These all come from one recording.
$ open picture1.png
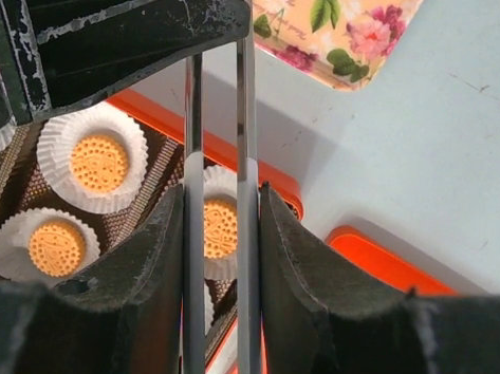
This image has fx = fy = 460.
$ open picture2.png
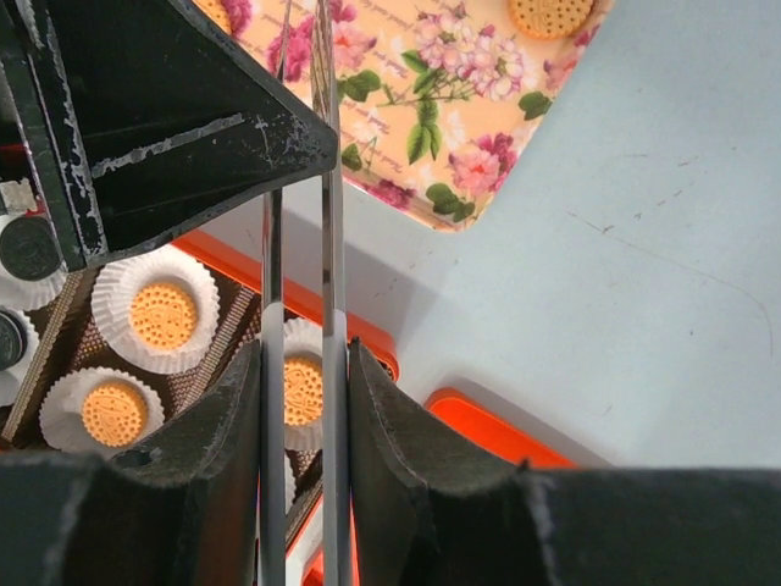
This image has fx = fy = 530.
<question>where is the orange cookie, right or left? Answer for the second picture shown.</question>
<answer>left</answer>
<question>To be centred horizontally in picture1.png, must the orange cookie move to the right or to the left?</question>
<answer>right</answer>
